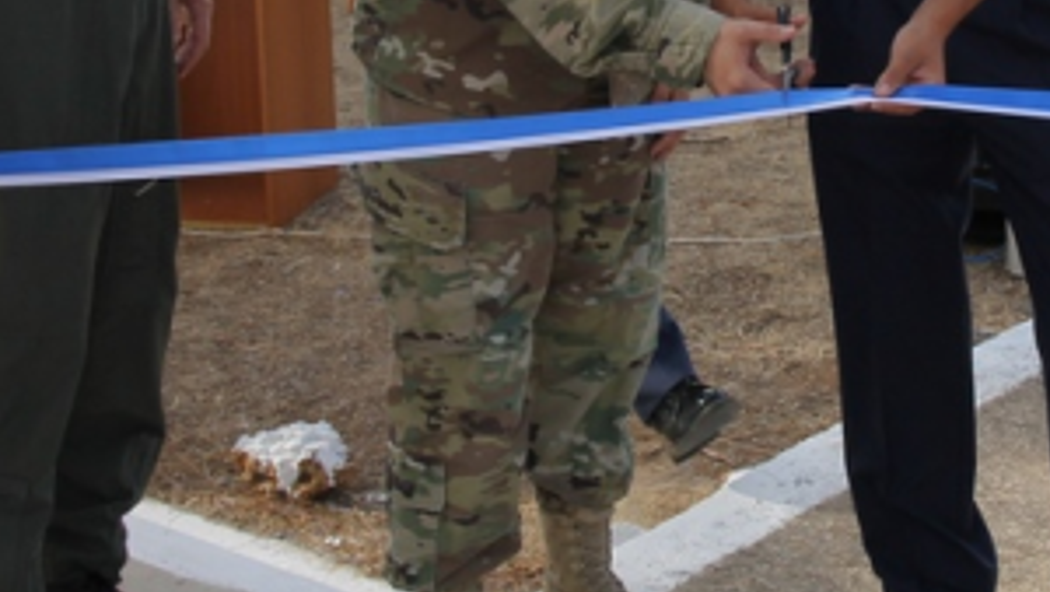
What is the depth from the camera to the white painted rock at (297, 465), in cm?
428.9
